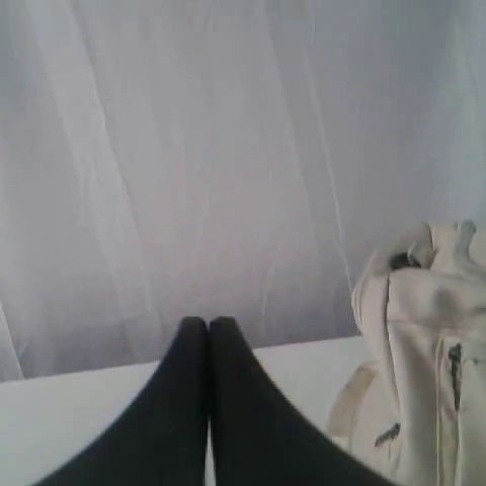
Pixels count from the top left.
- In the image from the wrist camera, what shift lines the gripper up on the bag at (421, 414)?
- Right: 14.6 cm, down: 17.0 cm.
- what depth is the bag at
- 33.9 cm.
